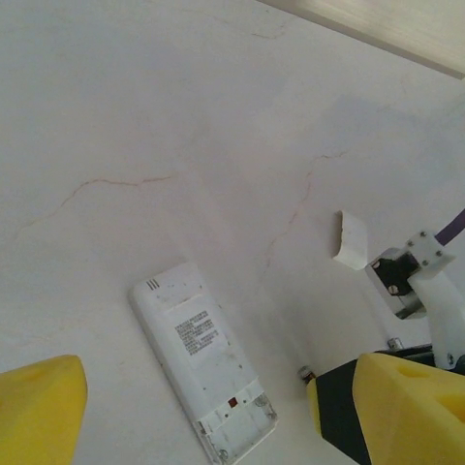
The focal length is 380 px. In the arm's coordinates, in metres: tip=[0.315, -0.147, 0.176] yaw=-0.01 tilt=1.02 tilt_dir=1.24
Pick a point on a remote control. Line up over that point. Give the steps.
Remote control: at (204, 358)
Where the gripper would land: (93, 410)
Error right in the image: about 0.063 m
Error up in the image: about 0.032 m
Image right, in the arm's axes = (cos(yaw), sin(yaw)) = (cos(-0.01), sin(-0.01)) = (1.000, -0.010)
Image up, in the arm's axes = (-sin(yaw), cos(yaw)) = (0.010, 1.000)
Move = error right * image right + error up * image up = 0.063 * (1.000, -0.010) + 0.032 * (0.010, 1.000) = (0.063, 0.031) m
Target = tip + move = (0.315, -0.147) + (0.063, 0.031) = (0.378, -0.116) m
Length of the move = sqrt(0.063^2 + 0.031^2) = 0.070 m
Lined up already (within 0.02 m)? 0.070 >= 0.02, so no
